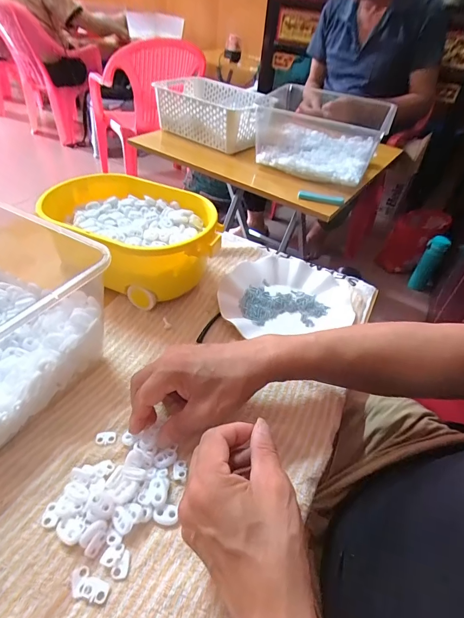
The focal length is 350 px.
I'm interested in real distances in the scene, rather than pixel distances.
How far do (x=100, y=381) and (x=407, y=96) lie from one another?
131.9 centimetres

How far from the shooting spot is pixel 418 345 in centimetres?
33.8

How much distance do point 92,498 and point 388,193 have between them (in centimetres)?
198.0

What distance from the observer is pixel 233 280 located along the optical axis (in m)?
0.510

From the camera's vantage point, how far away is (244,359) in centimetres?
32.0

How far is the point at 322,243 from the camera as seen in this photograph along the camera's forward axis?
1482 millimetres

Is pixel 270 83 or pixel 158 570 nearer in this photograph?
pixel 158 570

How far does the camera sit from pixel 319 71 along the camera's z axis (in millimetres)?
1308

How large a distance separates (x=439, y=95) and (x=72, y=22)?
1846 millimetres

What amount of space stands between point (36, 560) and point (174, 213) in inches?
16.17

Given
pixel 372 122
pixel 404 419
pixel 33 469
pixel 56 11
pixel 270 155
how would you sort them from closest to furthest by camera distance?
pixel 33 469 → pixel 404 419 → pixel 270 155 → pixel 372 122 → pixel 56 11

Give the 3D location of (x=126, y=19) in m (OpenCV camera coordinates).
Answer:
(-0.643, -1.771, 2.135)

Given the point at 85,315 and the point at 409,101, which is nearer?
the point at 85,315

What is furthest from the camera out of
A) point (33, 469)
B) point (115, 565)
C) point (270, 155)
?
point (270, 155)

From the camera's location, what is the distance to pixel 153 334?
0.442 meters

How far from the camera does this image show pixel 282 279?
0.536m

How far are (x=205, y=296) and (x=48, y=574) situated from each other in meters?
0.341

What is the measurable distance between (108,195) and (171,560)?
47.3 centimetres

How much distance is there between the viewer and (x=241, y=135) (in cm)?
90.2

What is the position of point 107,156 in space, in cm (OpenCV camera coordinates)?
(-67.5, -83.1, 189.9)

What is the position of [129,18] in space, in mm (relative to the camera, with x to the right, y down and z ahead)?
(-616, -1757, 2110)

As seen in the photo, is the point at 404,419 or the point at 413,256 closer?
the point at 404,419

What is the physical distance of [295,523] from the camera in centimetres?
22.3
